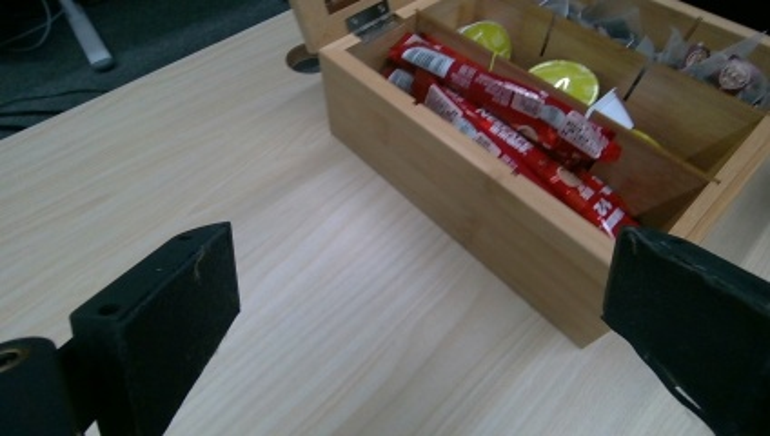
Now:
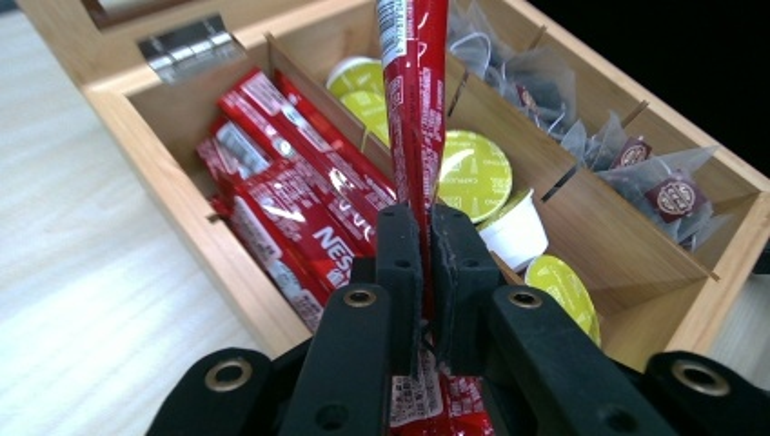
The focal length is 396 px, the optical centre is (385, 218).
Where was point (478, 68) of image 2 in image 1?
[561, 15]
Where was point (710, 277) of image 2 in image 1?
[766, 115]
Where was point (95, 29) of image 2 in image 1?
[327, 12]
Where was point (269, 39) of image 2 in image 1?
[417, 11]
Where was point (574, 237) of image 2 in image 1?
[655, 121]
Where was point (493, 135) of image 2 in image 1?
[579, 58]
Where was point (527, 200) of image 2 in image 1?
[612, 94]
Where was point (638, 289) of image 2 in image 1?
[712, 149]
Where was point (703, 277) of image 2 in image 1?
[761, 117]
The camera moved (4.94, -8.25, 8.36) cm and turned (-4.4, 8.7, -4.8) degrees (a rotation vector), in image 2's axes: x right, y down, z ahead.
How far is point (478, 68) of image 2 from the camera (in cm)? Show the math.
Match in image 1: (561, 15)
Lens distortion: small
With the camera's turn undone = (561, 15) rotated by (4.4, -8.7, 4.8) degrees = (516, 1)
Shift in y = 1 - 68 = -67 px
Pixels from centre = 1 - 218 = -217 px
Depth = (focal length · move down - pixels from centre · move ahead) / shift = (396 · (-8.25) - (-217) · 8.36) / (-67) = (-3267 - (-1814.12)) / (-67) = -1452.88 / (-67) = 21.7 cm
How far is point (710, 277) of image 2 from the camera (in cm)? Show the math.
Match in image 1: (766, 115)
Lens distortion: small
With the camera's turn undone = (766, 115) rotated by (4.4, -8.7, 4.8) degrees = (677, 123)
Shift in y = 123 - 277 = -154 px
Pixels from centre = 123 - 218 = -95 px
Depth = (focal length · move down - pixels from centre · move ahead) / shift = (396 · (-8.25) - (-95) · 8.36) / (-154) = (-3267 - (-794.2)) / (-154) = -2472.8 / (-154) = 16.1 cm
